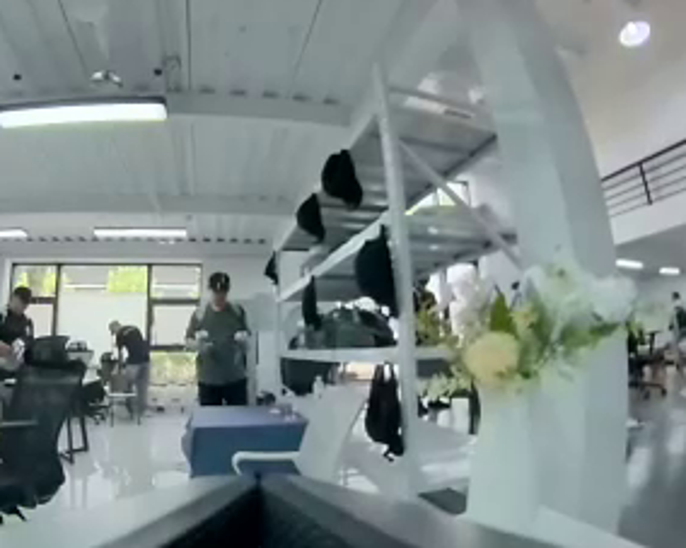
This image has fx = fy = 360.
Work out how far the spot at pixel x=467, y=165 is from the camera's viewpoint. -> approximately 167.8 centimetres
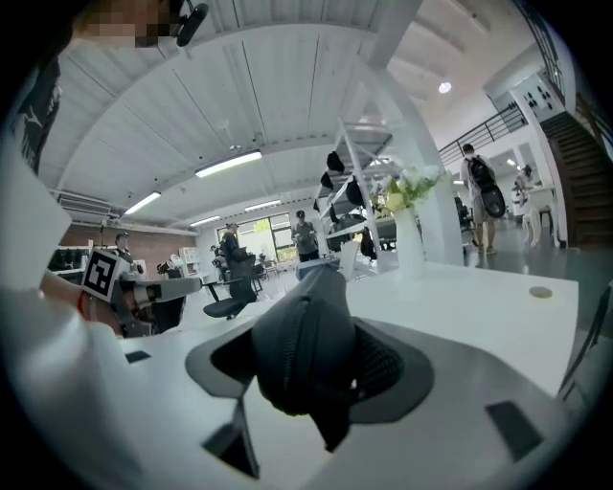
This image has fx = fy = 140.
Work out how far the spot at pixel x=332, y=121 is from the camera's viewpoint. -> approximately 199.3 centimetres
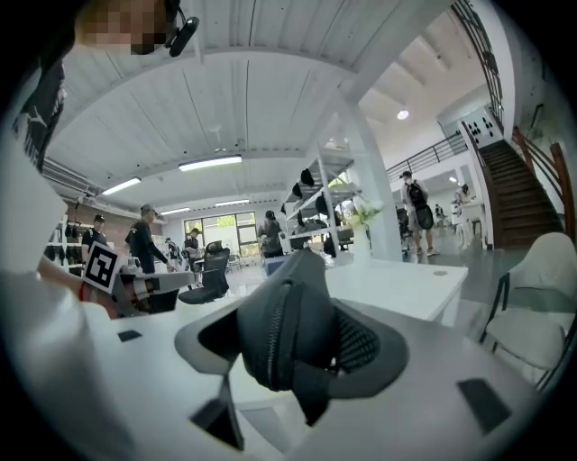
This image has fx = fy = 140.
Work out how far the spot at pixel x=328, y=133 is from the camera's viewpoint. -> approximately 201.5 centimetres
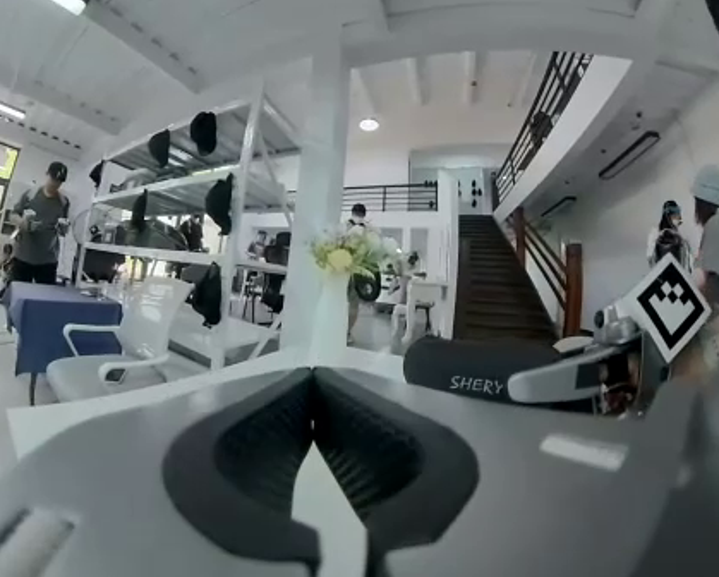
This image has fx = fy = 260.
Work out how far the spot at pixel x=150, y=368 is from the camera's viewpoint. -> approximately 98.7 centimetres
